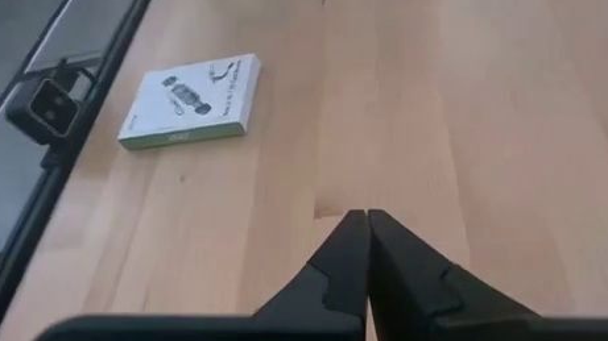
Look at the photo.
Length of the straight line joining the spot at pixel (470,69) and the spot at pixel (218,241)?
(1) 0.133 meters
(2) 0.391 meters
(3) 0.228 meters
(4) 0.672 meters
(3)
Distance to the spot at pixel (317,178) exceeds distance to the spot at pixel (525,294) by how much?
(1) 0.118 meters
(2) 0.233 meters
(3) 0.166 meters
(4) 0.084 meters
(4)
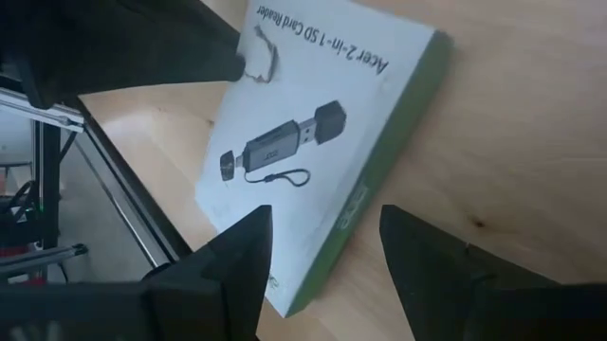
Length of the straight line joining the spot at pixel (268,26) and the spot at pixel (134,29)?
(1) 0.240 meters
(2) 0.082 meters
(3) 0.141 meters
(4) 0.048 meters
(4)
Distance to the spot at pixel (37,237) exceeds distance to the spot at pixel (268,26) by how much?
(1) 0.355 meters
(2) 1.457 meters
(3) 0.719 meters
(1)
